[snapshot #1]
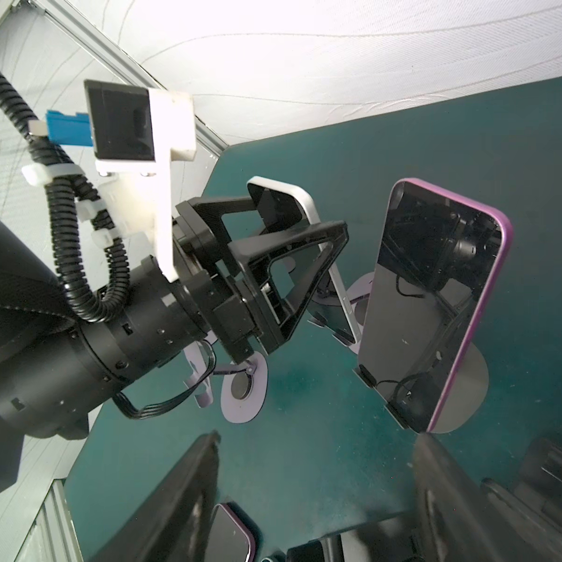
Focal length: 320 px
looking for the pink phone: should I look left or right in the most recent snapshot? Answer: Right.
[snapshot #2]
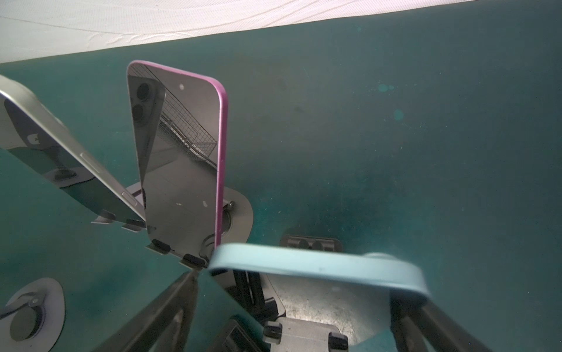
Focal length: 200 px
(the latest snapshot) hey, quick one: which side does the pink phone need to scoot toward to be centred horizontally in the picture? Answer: Right.
